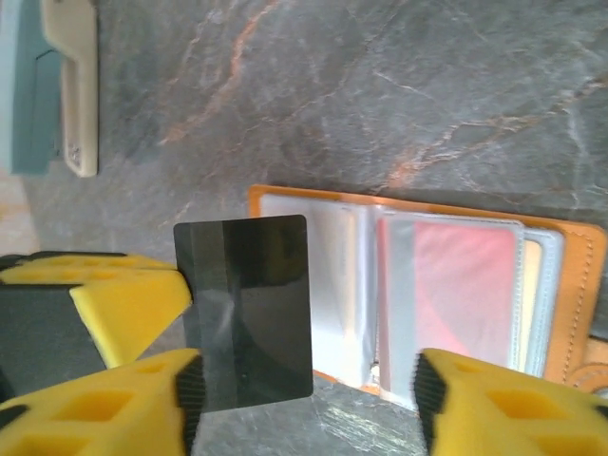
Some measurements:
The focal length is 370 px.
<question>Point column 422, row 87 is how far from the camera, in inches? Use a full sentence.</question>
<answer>The distance from the camera to point column 422, row 87 is 5.7 in.</answer>
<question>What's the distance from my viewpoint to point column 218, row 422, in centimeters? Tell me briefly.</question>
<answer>The depth of point column 218, row 422 is 31.1 cm.</answer>
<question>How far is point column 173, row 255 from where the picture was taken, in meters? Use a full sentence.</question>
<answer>The range from the camera to point column 173, row 255 is 0.292 m.</answer>
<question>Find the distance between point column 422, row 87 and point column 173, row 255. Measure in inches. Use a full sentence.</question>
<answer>The segment joining point column 422, row 87 and point column 173, row 255 has a length of 8.8 in.</answer>
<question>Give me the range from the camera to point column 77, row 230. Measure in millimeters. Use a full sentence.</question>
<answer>Point column 77, row 230 lies at roughly 408 mm from the camera.</answer>
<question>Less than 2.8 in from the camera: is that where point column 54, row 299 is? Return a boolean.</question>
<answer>False</answer>
